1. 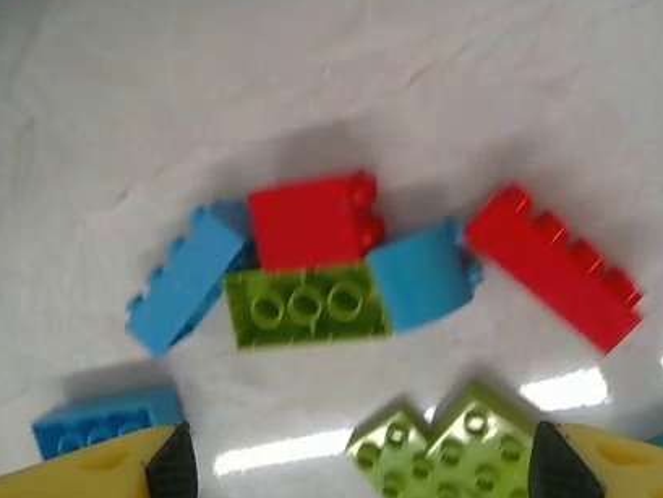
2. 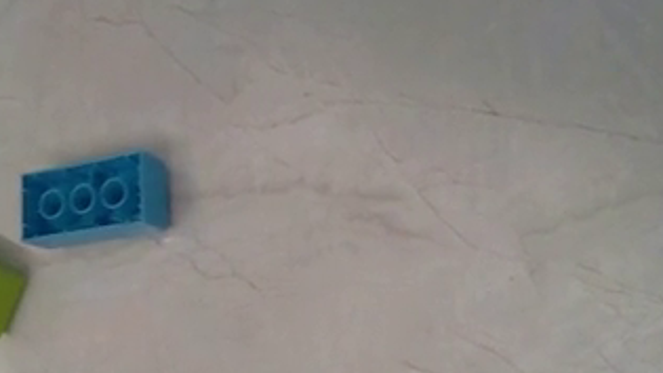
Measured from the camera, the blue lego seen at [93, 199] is 35.1 centimeters away.
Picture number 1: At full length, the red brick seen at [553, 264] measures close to 6.4 centimeters.
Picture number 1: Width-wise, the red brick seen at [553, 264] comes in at 2.5 centimeters.
